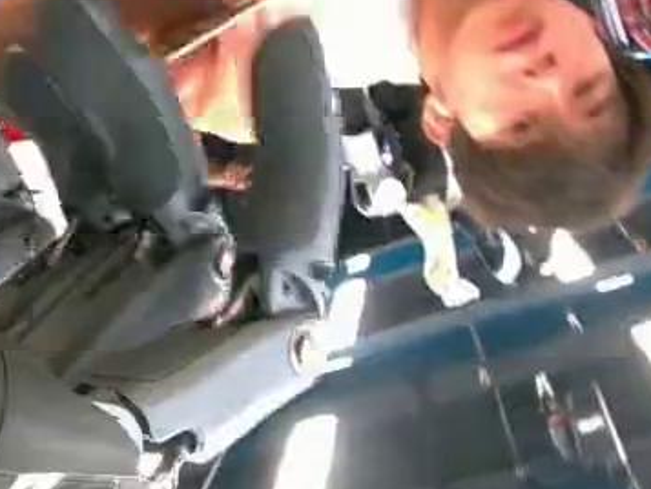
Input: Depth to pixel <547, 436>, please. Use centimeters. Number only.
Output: 221.7
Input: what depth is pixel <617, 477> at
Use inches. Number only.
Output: 83.0
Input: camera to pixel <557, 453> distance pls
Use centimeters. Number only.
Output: 219.2
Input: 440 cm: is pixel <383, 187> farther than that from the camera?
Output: No.
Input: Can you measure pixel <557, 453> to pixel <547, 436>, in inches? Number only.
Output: 1.9
